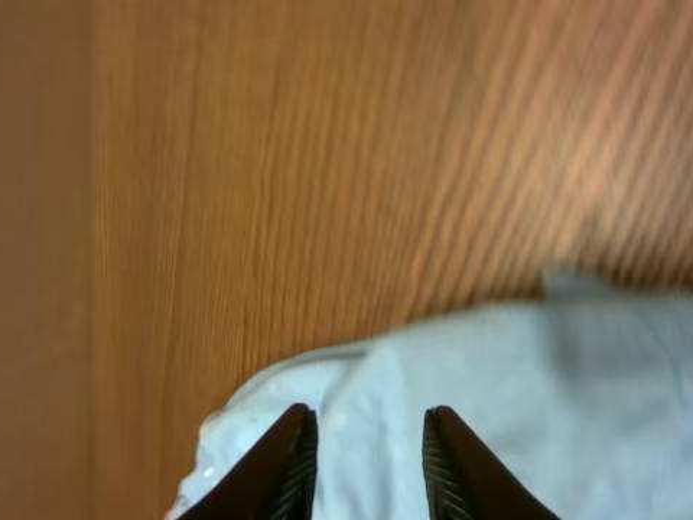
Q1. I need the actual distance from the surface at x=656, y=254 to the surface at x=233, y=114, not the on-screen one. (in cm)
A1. 25

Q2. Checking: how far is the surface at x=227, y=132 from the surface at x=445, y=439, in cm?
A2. 28

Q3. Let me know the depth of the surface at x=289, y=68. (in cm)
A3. 27

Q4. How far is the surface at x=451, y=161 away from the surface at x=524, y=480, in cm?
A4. 15

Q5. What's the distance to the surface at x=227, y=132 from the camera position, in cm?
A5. 31

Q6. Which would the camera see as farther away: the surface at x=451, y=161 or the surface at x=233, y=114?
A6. surface at x=233, y=114

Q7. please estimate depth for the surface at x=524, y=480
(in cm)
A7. 21

